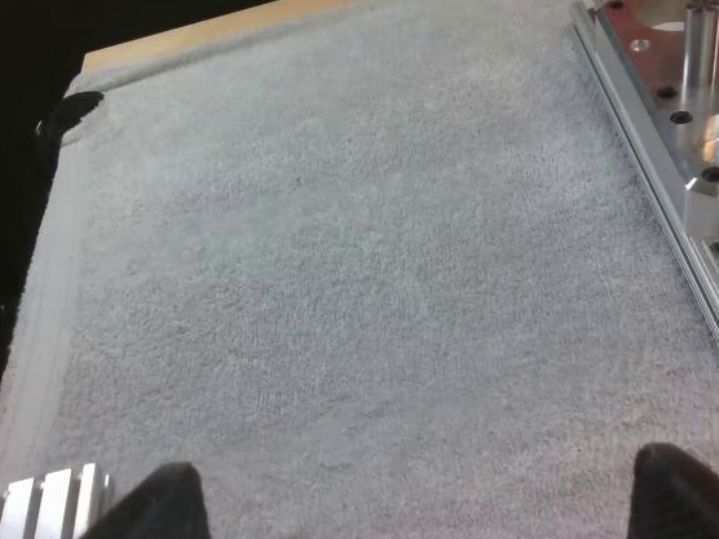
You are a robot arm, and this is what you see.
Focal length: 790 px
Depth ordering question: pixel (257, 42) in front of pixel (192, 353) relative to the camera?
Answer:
no
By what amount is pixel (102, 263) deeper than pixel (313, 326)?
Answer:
~81 millimeters
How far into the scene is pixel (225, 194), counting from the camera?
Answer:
~536 millimeters
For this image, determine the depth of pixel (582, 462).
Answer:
~345 millimeters
